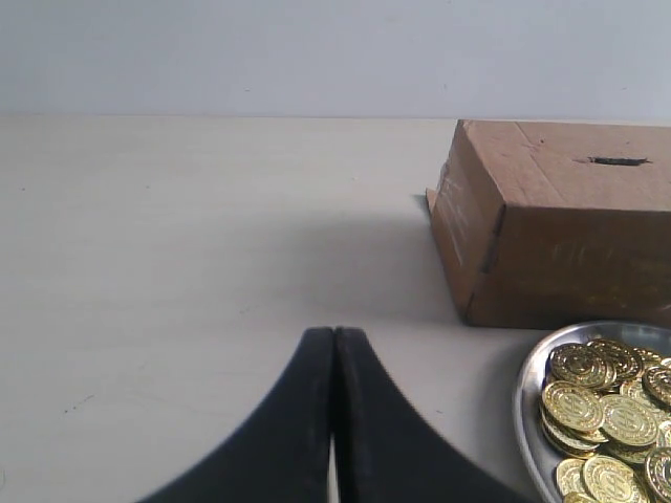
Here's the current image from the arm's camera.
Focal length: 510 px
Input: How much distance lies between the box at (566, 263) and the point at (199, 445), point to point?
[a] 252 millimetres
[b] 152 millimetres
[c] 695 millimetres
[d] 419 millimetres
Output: a
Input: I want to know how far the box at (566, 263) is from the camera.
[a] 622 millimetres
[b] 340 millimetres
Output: b
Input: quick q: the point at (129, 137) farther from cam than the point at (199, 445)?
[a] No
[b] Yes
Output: b
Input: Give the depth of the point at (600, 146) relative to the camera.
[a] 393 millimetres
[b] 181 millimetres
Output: a
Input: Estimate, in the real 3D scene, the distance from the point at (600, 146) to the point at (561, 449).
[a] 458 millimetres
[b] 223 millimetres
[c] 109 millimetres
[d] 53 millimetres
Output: b
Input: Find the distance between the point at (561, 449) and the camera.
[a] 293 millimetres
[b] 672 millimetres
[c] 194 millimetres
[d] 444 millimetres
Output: a
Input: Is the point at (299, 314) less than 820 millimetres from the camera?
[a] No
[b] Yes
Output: b
